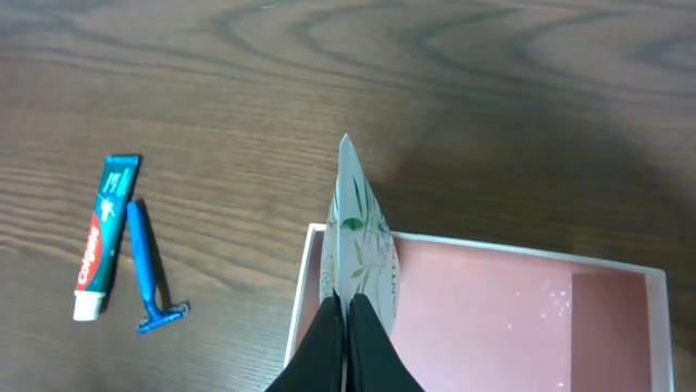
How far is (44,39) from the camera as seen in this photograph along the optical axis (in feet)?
1.247

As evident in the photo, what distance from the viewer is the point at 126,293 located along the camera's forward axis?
0.307m

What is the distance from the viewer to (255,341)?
0.936 feet

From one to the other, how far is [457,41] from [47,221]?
0.420 metres

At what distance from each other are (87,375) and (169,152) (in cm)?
20.2

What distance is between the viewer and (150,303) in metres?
0.285

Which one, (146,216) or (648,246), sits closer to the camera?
(648,246)

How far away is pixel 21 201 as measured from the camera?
13.36 inches

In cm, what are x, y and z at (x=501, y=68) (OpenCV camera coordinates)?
(14.0, -11.2, 31.2)

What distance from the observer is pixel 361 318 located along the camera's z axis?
0.256 ft

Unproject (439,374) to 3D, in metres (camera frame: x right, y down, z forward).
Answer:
(0.071, 0.134, 0.262)

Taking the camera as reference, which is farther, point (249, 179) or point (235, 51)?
point (235, 51)

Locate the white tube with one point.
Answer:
(361, 235)

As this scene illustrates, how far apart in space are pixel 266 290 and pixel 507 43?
0.303 meters

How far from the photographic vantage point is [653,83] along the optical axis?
293mm

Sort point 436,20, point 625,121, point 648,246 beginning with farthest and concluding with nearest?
1. point 436,20
2. point 625,121
3. point 648,246

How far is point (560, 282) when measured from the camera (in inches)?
10.47

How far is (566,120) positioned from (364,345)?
0.307 meters
